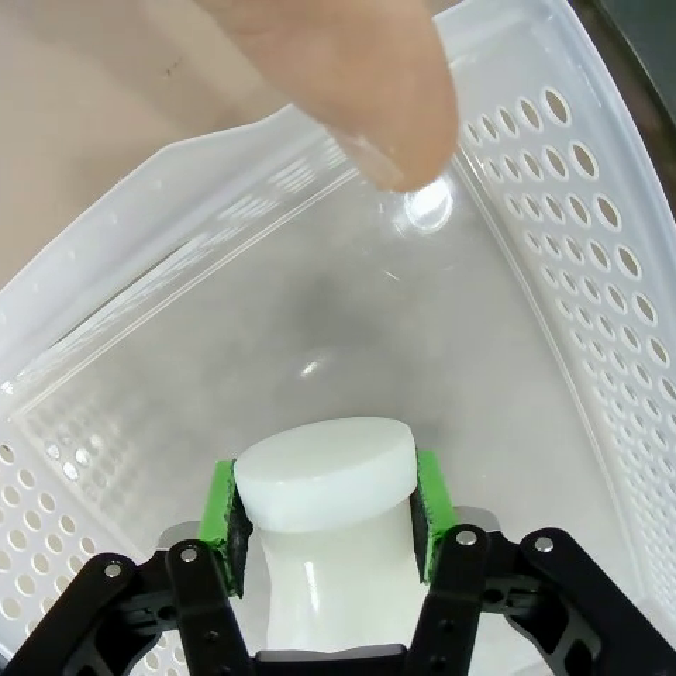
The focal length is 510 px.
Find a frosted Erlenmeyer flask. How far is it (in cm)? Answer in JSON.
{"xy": [320, 549], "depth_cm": 12.5}
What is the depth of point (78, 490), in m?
0.18
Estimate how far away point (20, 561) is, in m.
0.14
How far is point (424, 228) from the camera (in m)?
0.15
